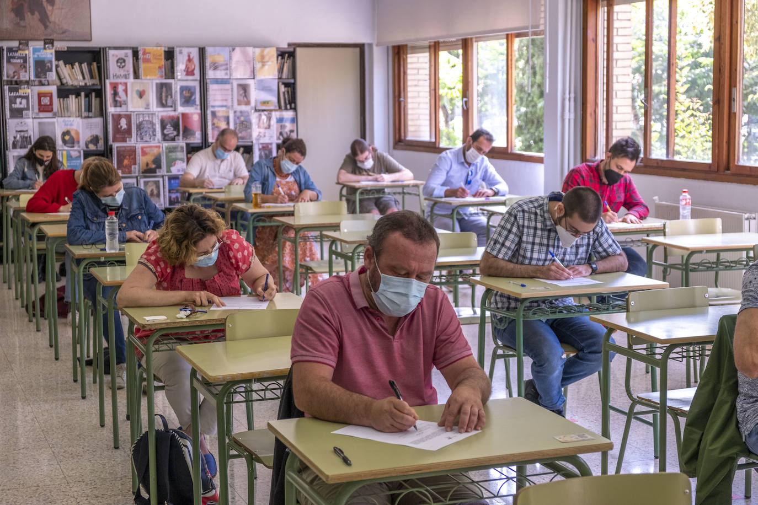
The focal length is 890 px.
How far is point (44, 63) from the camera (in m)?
9.69
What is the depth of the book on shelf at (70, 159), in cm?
1007.8
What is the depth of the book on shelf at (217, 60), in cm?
1038.3
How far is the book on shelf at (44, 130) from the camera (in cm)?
979.7
